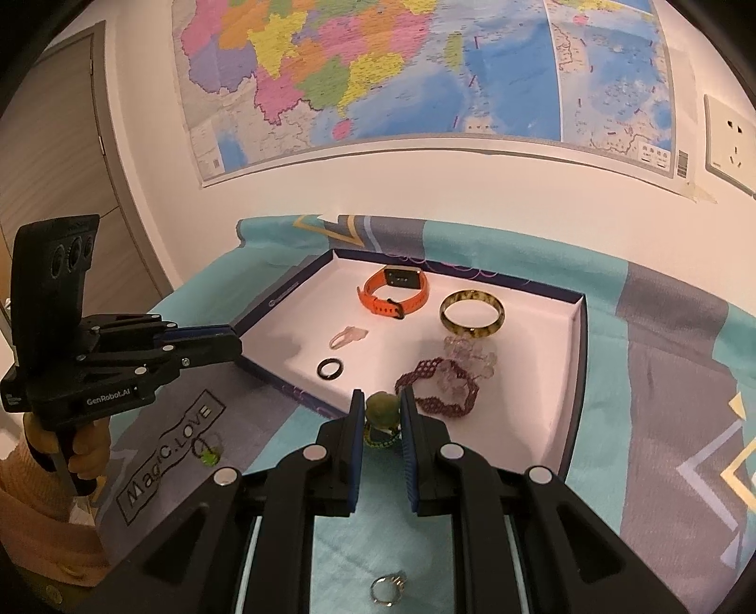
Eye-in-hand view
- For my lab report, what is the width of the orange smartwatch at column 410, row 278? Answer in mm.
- Probably around 70 mm.
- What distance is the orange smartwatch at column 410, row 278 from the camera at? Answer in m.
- 0.302 m from the camera.
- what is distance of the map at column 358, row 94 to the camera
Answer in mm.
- Approximately 283 mm.
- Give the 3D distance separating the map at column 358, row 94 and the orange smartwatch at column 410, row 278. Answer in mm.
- Estimated: 255 mm.
